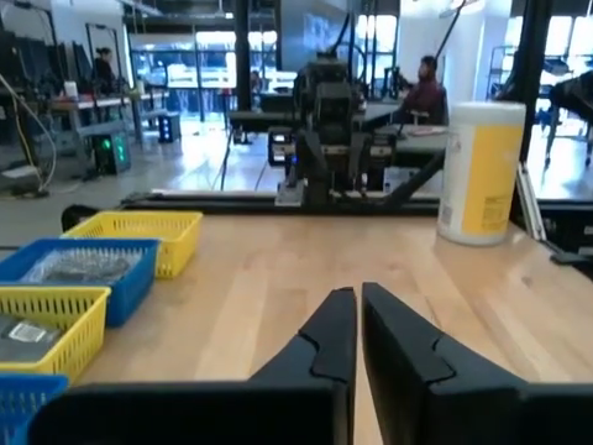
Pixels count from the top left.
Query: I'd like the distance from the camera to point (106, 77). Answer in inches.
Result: Roughly 171.3 inches.
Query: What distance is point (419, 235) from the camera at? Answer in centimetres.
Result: 63.9 centimetres, roughly.
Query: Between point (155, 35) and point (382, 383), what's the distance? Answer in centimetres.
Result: ~513.4 centimetres
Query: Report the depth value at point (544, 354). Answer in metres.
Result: It's roughly 0.359 metres from the lens.
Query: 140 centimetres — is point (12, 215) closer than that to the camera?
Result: No.
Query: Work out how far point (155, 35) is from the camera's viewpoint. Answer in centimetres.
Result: I'd estimate 449.6 centimetres.
